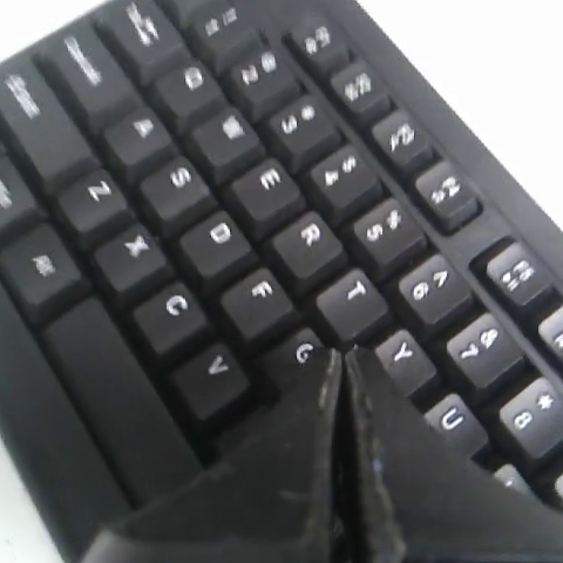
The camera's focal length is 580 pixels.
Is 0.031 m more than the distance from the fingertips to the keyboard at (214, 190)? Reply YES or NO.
NO
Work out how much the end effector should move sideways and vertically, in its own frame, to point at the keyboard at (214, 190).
left 0.033 m / up 0.037 m
